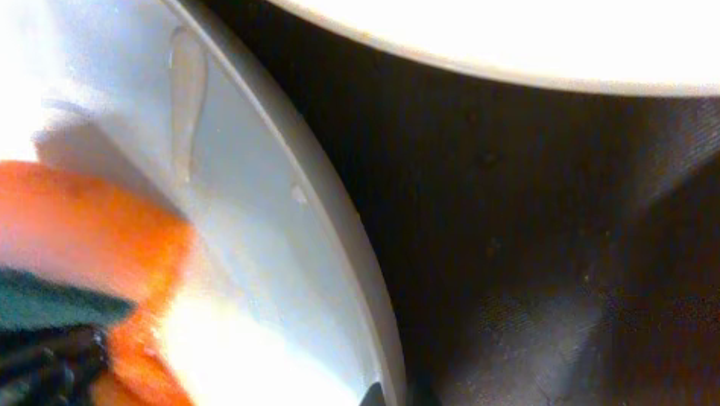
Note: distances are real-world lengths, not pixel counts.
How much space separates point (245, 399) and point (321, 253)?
4.9 centimetres

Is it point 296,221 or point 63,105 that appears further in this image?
point 63,105

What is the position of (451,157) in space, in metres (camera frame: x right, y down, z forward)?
(0.016, -0.008, 0.082)

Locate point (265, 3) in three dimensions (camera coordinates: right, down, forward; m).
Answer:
(-0.016, -0.034, 0.089)

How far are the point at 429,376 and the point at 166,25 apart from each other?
3.32 inches

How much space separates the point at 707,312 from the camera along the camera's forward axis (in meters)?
0.070

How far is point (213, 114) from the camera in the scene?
3.83 inches

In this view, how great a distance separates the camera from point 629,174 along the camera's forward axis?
7.0cm

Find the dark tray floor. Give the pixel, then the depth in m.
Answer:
(605, 306), 0.077 m

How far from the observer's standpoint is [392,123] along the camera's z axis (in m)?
0.087

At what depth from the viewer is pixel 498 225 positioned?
82mm

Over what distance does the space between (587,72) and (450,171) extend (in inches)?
1.11

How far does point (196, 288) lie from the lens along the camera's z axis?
0.115 meters

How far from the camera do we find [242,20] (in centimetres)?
9.3

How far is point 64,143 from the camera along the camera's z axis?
12.1 cm

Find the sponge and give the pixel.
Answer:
(87, 245)

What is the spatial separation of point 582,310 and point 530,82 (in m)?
0.039

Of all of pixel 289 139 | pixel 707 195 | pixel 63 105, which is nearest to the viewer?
pixel 707 195

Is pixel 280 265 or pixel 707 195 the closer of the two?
pixel 707 195
